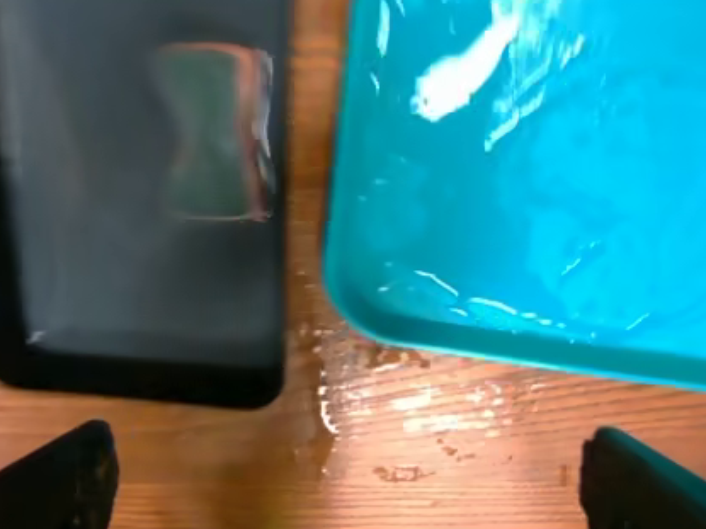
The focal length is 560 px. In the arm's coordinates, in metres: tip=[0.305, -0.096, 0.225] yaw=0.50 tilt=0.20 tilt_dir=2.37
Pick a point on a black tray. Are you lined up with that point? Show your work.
Black tray: pixel (162, 325)
Spot straight below the gripper: (374, 211)
Gap right in the image ≈ -0.131 m
Gap up in the image ≈ -0.077 m
Image right, in the arm's axes = (cos(yaw), sin(yaw)) = (cos(0.50), sin(0.50)) = (0.878, 0.479)
Image up, in the arm's axes = (-sin(yaw), cos(yaw)) = (-0.479, 0.878)
Move = gap right × image right + gap up × image up = -0.131 × (0.878, 0.479) + (-0.077) × (-0.479, 0.878) = (-0.078, -0.130) m
New position = tip + move = (0.305, -0.096) + (-0.078, -0.130) = (0.227, -0.226) m
Length of the move = √((-0.078)² + (-0.130)²) = 0.152 m
Lined up (within 0.02 m)? 0.152 ≥ 0.02, so no
